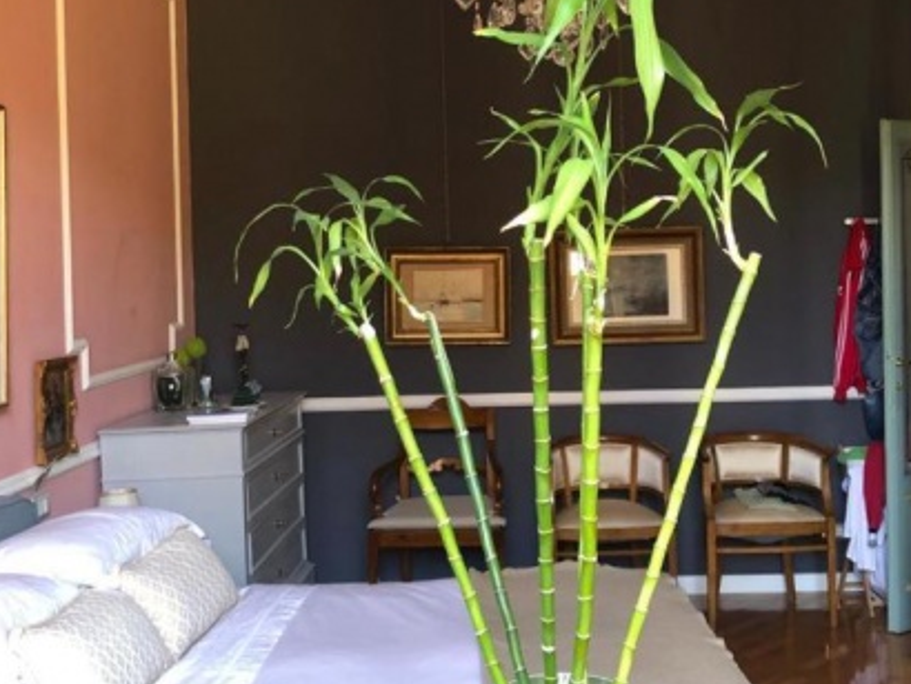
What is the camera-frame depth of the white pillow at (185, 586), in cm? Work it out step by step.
Edges: (136, 557), (199, 638)
Real size across the view ≈ 24.8 cm
Apparent size = √((199 - 136)² + (638 - 557)²) = 103 px
Focal length ≈ 1180 px
Depth = focal length · real size / apparent size = 1180 · 24.8 / 103 = 284.1 cm
